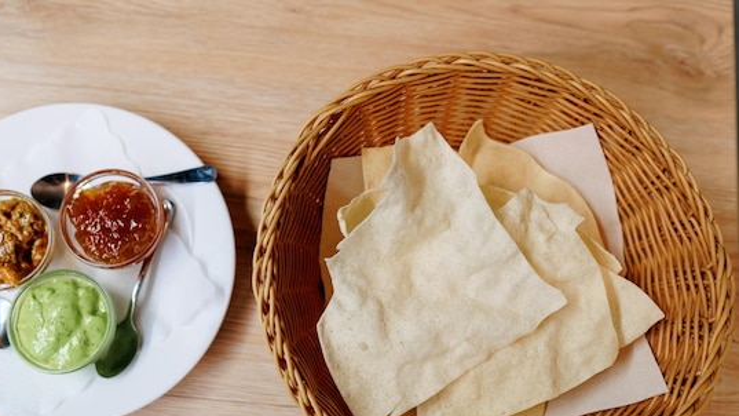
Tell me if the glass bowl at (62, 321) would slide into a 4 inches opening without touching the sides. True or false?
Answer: true
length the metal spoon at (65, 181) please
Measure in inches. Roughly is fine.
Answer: 5
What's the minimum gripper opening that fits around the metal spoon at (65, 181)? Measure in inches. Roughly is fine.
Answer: 1
